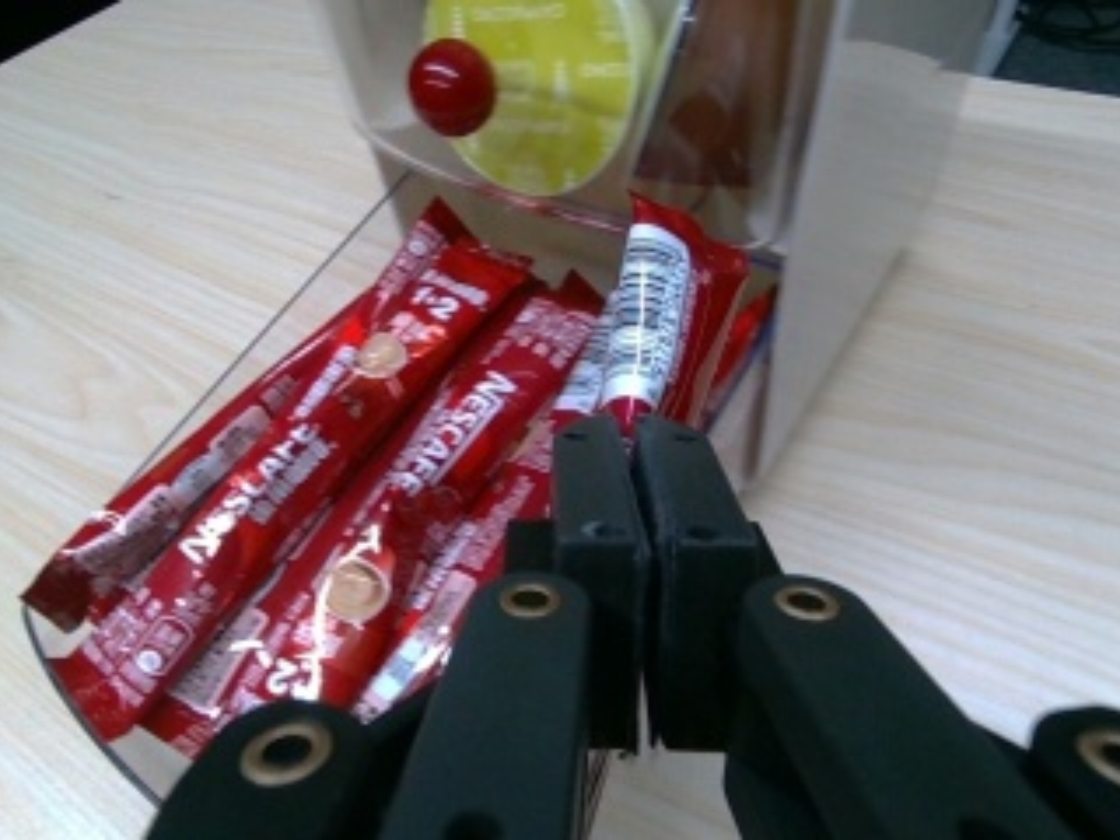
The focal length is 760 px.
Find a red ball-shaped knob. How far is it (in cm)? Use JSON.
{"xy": [449, 85], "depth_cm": 14.1}
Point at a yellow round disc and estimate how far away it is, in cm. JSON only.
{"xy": [551, 82], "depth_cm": 15.8}
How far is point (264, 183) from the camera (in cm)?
38.6
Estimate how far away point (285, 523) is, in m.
0.18
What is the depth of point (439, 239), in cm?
21.9
